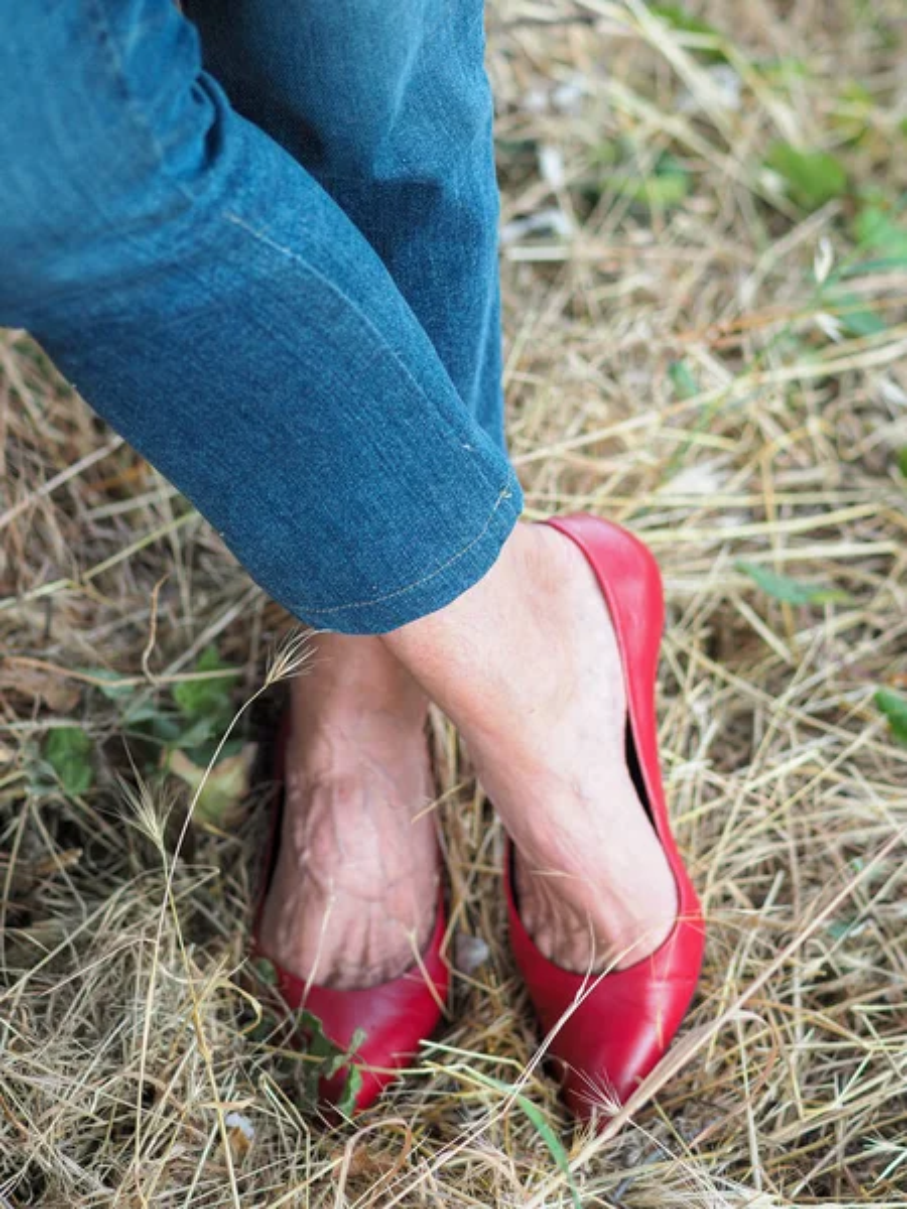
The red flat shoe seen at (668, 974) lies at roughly 0.65 meters from the camera.
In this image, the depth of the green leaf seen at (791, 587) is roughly 0.79 meters.
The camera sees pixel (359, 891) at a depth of 0.68 meters.
